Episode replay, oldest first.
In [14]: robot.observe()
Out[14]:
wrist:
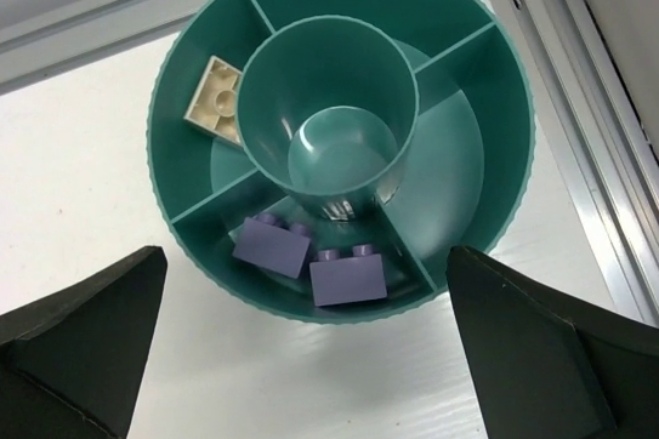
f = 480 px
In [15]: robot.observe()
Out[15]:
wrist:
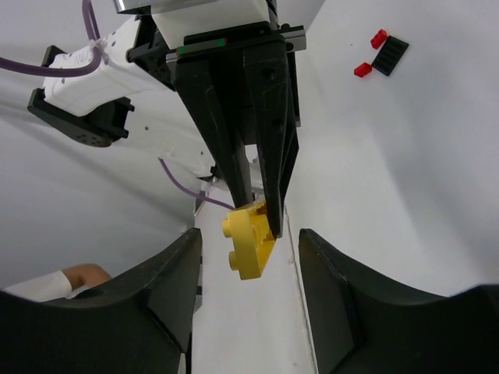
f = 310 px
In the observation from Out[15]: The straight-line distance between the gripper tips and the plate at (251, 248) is 1.1 cm.
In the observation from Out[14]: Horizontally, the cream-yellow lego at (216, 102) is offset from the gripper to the left.
